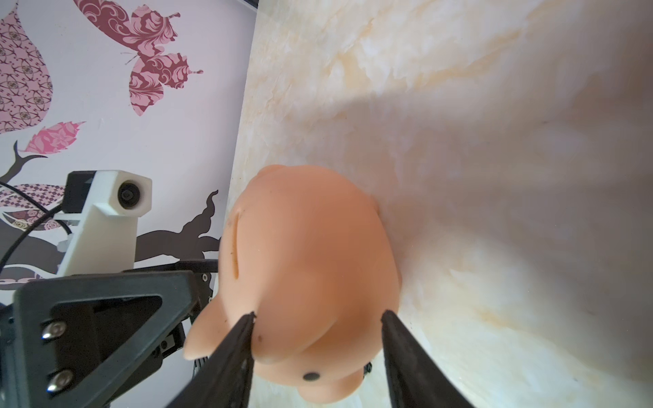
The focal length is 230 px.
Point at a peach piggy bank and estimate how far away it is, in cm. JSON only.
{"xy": [318, 340], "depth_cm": 8.8}
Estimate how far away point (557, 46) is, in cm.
10.7
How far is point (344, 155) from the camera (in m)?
0.21
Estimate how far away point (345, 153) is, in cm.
21.4
